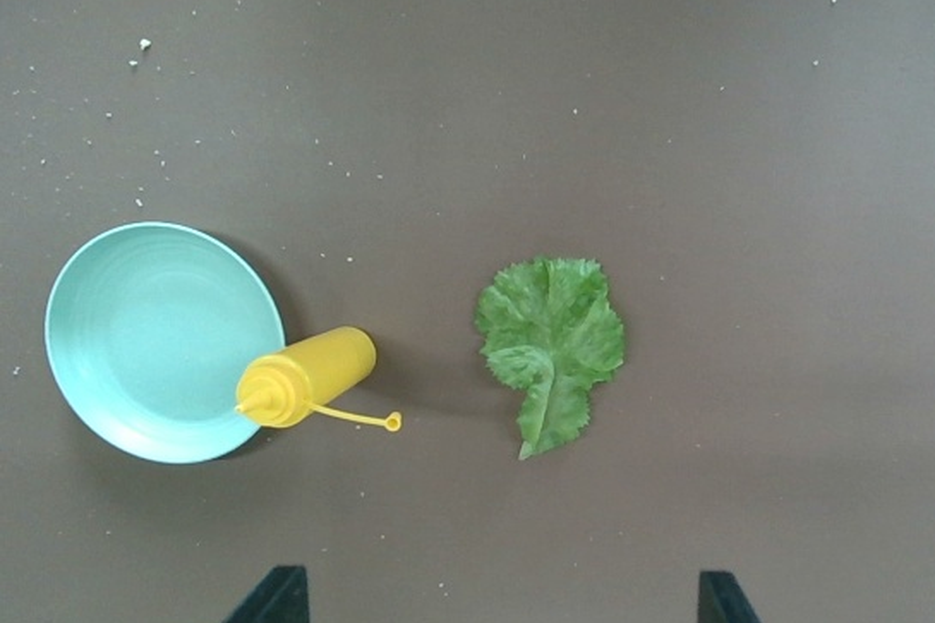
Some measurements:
[request] If the yellow squeeze bottle at (x=287, y=385) drifted to the right in the image, would it gain clearance from the lettuce?
[reply] no
[request] If this photo were printed on clear film and viewed from the front, would the lettuce be on the right or left of the yellow squeeze bottle at (x=287, y=385)?
[reply] right
[request] Which side should I shove the blue plate at (x=158, y=314) from, left or right, so it slides out of the frame across the more distant side edge?
[reply] left
[request] Placing a thin print of this photo face down on a lightbox and looking down through the paper, which side would the blue plate at (x=158, y=314) appear on: right or left?
[reply] right
